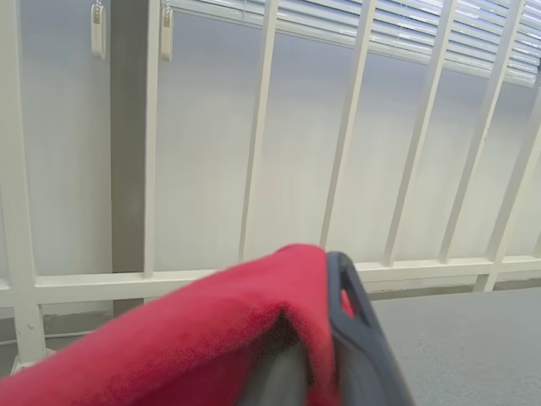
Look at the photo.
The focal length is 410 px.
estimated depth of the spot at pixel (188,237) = 1058mm.
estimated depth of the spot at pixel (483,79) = 1072mm.
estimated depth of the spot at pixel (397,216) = 932mm.
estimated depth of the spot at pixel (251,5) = 782mm.
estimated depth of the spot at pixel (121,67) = 831mm.
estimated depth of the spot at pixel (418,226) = 1169mm.
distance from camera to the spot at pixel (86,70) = 877mm.
